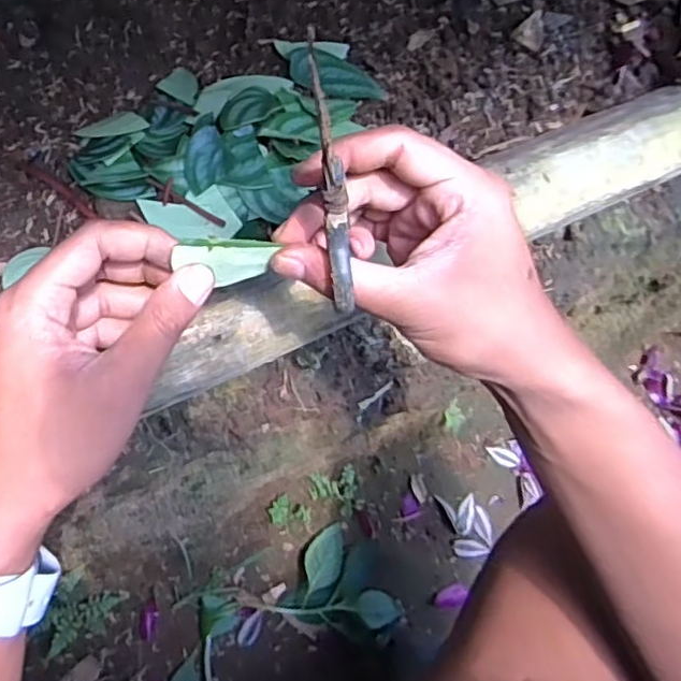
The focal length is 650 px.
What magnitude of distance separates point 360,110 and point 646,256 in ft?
1.01

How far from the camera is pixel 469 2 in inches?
21.37

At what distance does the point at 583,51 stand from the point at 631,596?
0.39m

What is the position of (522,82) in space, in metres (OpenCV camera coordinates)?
(0.133, -0.200, 0.518)

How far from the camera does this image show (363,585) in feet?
2.42

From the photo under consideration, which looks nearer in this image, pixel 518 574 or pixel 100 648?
pixel 518 574

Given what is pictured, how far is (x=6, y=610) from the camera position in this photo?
253 mm

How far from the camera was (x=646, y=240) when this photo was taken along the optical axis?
0.61 m

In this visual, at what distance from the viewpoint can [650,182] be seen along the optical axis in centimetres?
51.7

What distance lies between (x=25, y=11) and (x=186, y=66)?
0.444ft

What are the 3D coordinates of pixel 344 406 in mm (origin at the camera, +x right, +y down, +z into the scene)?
(-3, 50, 551)

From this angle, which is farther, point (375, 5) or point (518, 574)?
point (375, 5)

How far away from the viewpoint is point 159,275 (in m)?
0.29

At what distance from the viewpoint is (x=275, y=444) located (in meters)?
0.54

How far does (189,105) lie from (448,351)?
0.25 meters

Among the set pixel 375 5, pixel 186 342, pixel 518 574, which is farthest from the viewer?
pixel 375 5

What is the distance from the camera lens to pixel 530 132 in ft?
1.67

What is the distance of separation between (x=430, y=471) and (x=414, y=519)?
57 mm

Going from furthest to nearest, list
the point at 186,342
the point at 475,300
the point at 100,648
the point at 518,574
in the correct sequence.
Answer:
the point at 100,648 > the point at 518,574 > the point at 186,342 > the point at 475,300

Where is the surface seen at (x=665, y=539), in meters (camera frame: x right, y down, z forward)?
(0.138, 0.085, 0.349)

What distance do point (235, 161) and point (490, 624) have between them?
0.33 meters

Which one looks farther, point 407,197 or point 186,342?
point 186,342

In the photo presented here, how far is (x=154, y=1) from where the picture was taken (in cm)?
46.6
